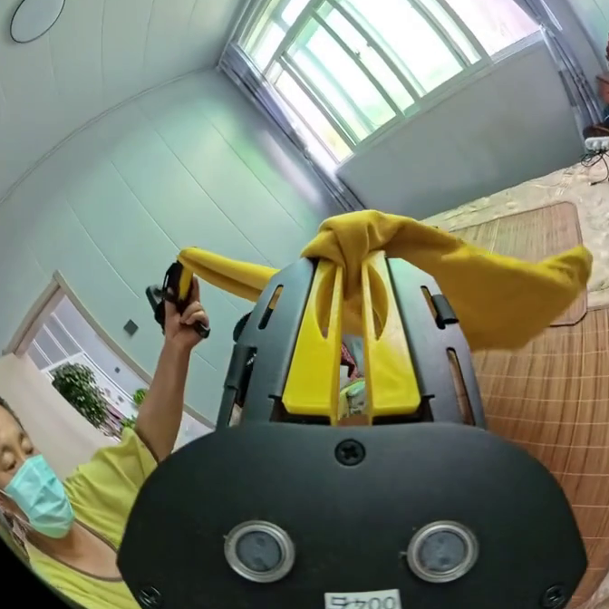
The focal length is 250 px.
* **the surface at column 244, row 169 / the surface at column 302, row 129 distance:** 3.1 feet
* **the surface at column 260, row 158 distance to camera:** 9.7 feet
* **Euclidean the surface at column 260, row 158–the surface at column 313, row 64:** 4.4 feet
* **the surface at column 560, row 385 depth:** 1.5 feet
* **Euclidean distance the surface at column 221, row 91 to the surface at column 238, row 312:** 9.5 feet
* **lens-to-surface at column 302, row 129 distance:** 9.3 feet
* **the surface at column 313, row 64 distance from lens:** 6.9 feet
